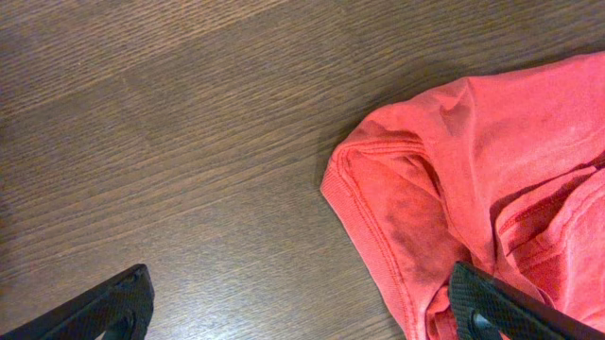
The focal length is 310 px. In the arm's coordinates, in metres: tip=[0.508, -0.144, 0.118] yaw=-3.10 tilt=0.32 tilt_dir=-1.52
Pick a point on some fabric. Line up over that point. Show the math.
Fabric: at (465, 178)
Where the gripper would land: (302, 194)
Error right in the picture: about 0.101 m
Error up in the picture: about 0.017 m
Picture right, in the arm's axes = (cos(yaw), sin(yaw)) = (cos(-3.10), sin(-3.10)) = (-0.999, -0.042)
Picture up, in the arm's axes = (-sin(yaw), cos(yaw)) = (0.042, -0.999)
Move = error right * picture right + error up * picture up = 0.101 * (-0.999, -0.042) + 0.017 * (0.042, -0.999) = (-0.100, -0.021) m
New position = tip + move = (0.508, -0.144) + (-0.100, -0.021) = (0.408, -0.165) m
Distance to move = sqrt((-0.100)^2 + (-0.021)^2) = 0.102 m
Lined up to begin with (within 0.02 m)? 0.102 >= 0.02, so no
